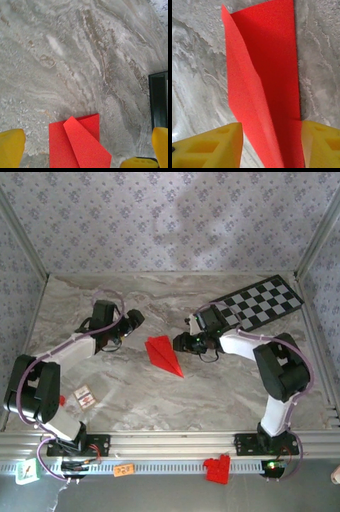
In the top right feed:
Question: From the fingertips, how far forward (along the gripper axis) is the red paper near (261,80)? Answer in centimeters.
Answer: 6.0 cm

